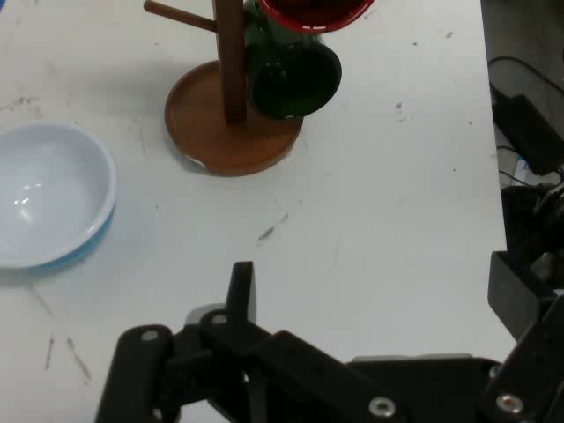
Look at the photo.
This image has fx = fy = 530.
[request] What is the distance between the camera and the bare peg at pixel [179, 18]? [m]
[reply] about 0.436 m
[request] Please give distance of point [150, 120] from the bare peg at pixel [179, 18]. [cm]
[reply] about 16.5 cm
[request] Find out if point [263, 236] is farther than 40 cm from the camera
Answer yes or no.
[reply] yes
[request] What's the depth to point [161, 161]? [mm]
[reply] about 556 mm
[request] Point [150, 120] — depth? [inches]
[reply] about 22.8 in
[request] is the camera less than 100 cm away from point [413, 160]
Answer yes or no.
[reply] yes
